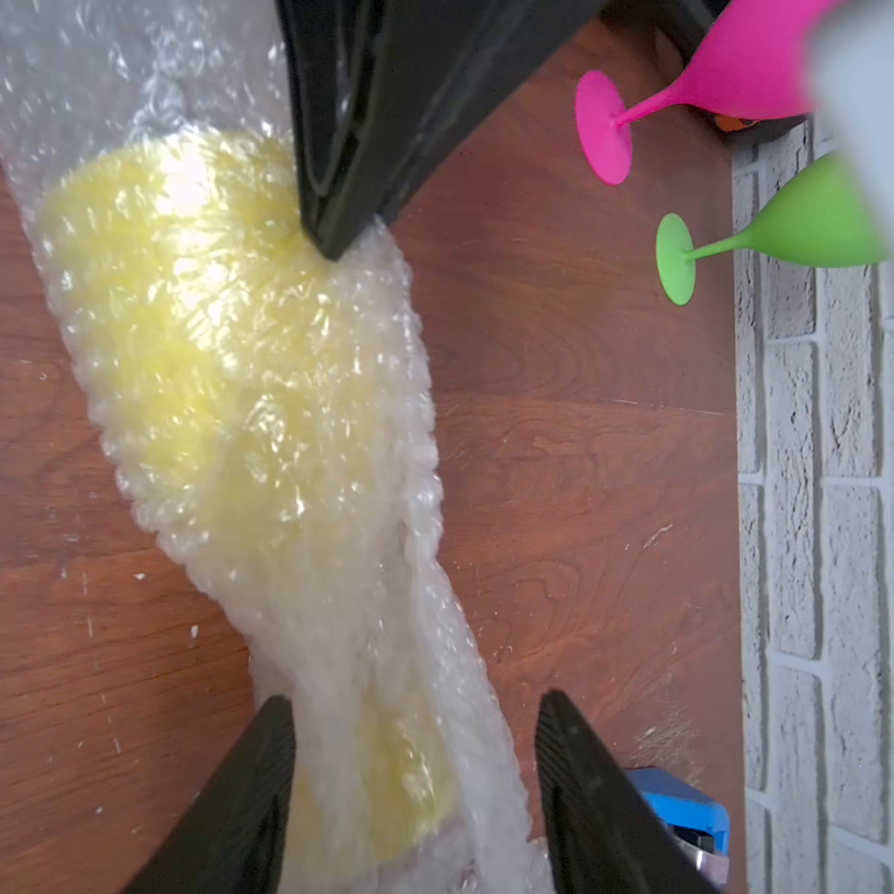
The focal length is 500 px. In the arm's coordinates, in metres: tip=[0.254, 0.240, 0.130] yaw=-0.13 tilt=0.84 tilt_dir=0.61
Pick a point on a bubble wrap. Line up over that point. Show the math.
Bubble wrap: pixel (249, 355)
Going straight down, the gripper lands at: (451, 730)
Error right in the picture ≈ -0.027 m
Error up in the picture ≈ 0.069 m
Picture right, in the arm's axes = (cos(yaw), sin(yaw)) = (cos(-0.13), sin(-0.13)) = (0.992, -0.130)
Picture up, in the arm's axes = (-sin(yaw), cos(yaw)) = (0.130, 0.992)
Move = error right * picture right + error up * picture up = -0.027 * (0.992, -0.130) + 0.069 * (0.130, 0.992) = (-0.018, 0.072) m
New position = tip + move = (0.254, 0.240) + (-0.018, 0.072) = (0.236, 0.312) m
Distance to move = sqrt((-0.018)^2 + 0.072^2) = 0.074 m
Lined up already (within 0.02 m)? 0.074 >= 0.02, so no
